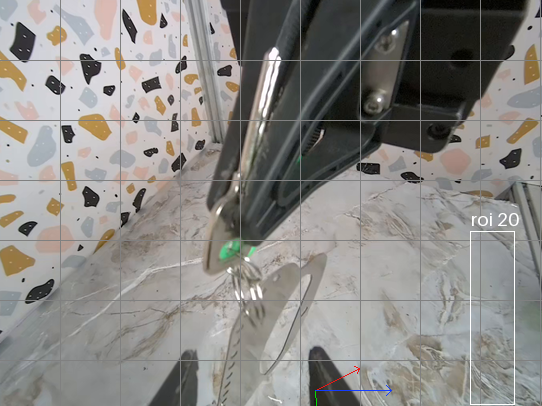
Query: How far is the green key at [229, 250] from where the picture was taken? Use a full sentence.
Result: Looking through the camera, the green key at [229, 250] is about 0.069 metres away.
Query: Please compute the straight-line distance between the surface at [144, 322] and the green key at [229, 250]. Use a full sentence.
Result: The direct distance between the surface at [144, 322] and the green key at [229, 250] works out to 0.414 metres.
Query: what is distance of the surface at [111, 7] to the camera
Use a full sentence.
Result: The surface at [111, 7] is at a depth of 0.468 metres.
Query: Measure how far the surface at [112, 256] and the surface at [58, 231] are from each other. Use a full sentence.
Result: The direct distance between the surface at [112, 256] and the surface at [58, 231] works out to 0.100 metres.
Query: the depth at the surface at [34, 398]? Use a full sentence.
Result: The surface at [34, 398] lies at roughly 0.324 metres from the camera.
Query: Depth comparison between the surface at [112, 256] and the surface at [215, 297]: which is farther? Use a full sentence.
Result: Given the surface at [112, 256] and the surface at [215, 297], the farther one from the lens is the surface at [112, 256].
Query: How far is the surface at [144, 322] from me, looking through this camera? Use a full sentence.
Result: From the viewpoint of this photo, the surface at [144, 322] is 0.398 metres away.
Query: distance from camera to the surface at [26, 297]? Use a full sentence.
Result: The estimated depth of the surface at [26, 297] from the camera is 0.420 metres.
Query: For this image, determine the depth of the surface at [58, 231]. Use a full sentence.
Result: From the look of it, the surface at [58, 231] is 0.454 metres from the camera.
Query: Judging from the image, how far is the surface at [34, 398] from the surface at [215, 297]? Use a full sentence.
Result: Taking depth into account, the surface at [34, 398] and the surface at [215, 297] are 0.266 metres apart.
